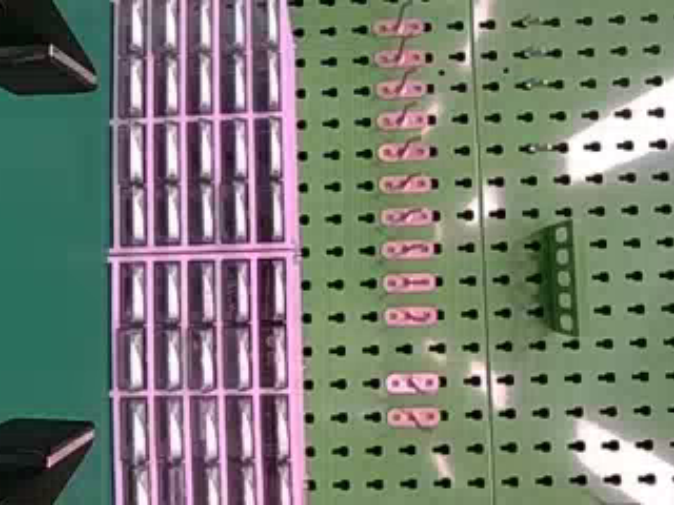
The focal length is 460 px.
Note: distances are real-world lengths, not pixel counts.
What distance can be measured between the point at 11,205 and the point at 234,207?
0.225 m

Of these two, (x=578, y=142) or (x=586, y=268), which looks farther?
(x=578, y=142)

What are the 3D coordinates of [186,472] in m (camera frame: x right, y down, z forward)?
(-0.174, 0.255, 0.512)

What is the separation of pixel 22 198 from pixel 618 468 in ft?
2.711

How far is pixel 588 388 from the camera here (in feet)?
2.228

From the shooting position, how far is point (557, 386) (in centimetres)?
67.9

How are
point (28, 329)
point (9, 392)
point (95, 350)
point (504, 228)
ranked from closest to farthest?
point (9, 392)
point (28, 329)
point (95, 350)
point (504, 228)

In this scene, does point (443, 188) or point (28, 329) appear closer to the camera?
point (28, 329)

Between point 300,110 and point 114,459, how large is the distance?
541mm

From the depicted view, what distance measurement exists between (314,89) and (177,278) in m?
0.370

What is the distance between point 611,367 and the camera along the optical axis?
2.237ft

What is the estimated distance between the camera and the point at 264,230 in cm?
53.5

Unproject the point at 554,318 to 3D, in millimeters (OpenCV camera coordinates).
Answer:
(314, 96, 670)

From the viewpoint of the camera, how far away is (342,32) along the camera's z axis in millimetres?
714

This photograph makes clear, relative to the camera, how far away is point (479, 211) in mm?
696

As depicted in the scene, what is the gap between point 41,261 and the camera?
1.343 ft

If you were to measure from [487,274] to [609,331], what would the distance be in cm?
19.7

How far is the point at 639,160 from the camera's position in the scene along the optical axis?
70.5 centimetres

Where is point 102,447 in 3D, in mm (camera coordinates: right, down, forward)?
(-264, 219, 492)

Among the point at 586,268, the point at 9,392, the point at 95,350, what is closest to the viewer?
the point at 9,392

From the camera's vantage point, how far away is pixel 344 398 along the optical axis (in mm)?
673

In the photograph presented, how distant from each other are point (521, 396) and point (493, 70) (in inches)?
19.50

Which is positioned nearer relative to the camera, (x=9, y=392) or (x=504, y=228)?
(x=9, y=392)
